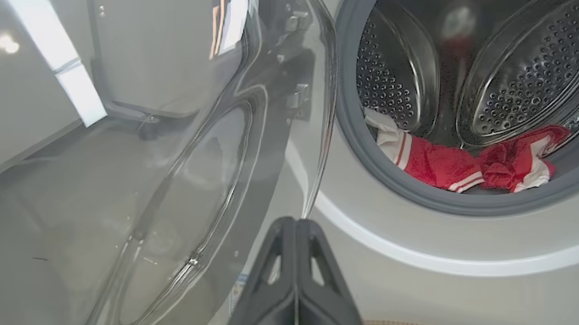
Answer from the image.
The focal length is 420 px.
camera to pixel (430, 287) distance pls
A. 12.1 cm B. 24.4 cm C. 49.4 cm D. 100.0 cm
C
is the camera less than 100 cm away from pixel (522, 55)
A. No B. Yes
B
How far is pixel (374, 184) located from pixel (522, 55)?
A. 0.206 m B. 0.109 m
A
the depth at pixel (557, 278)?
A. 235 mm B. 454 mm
B
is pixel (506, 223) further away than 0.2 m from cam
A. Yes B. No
A
